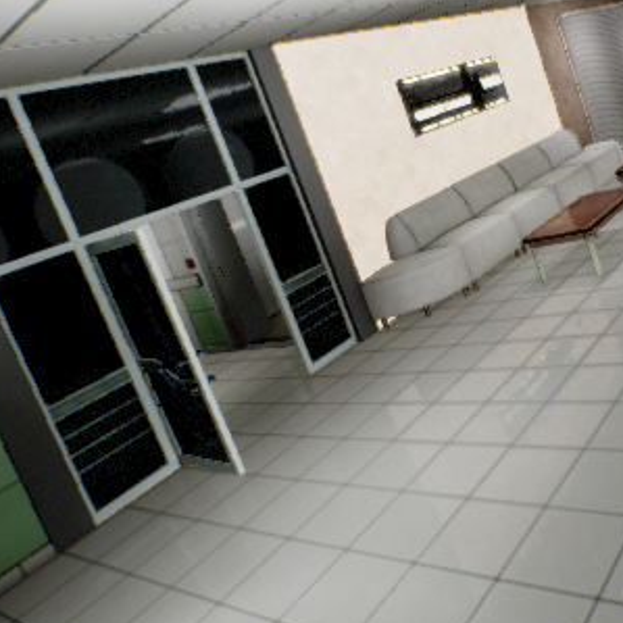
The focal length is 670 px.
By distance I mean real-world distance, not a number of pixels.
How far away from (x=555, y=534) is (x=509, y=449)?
0.91 metres

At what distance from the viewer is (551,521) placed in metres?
3.26

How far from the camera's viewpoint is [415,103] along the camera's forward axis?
827cm

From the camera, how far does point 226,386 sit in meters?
7.93

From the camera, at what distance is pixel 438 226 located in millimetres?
7981

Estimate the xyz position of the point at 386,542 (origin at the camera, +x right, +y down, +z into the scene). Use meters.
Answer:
(0.44, 1.20, 3.75)

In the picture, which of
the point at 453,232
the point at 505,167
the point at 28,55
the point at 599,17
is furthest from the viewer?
the point at 599,17

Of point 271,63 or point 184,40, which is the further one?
point 271,63

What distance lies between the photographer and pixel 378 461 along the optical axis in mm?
4653

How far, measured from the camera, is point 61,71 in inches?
213

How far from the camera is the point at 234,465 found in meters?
5.41

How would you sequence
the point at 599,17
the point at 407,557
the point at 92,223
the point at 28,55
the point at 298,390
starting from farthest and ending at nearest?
the point at 599,17, the point at 298,390, the point at 92,223, the point at 28,55, the point at 407,557

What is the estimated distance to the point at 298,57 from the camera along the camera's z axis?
282 inches

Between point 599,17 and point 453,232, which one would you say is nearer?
point 453,232

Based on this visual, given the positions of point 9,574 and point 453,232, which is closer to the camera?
point 9,574

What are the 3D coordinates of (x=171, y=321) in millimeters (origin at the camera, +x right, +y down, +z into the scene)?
(-948, 32, 5182)

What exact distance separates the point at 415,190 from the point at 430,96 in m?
1.37

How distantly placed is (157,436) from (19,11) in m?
3.47

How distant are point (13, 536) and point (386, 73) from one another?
19.5 ft

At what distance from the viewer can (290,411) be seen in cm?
629

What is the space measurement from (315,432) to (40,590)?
200cm

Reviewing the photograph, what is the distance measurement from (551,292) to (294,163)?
297 centimetres

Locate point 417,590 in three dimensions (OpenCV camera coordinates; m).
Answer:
(0.53, 1.27, 3.28)
